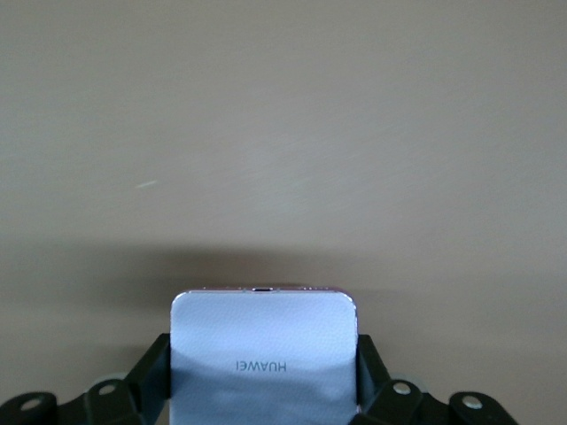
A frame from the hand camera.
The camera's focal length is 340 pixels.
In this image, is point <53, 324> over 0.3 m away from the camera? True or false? False
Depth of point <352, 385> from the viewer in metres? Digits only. 0.127
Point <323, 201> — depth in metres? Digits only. 0.183
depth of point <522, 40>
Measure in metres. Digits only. 0.191
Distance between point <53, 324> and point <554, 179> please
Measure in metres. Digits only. 0.280
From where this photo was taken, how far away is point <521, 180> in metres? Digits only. 0.191
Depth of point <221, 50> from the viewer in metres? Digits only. 0.178
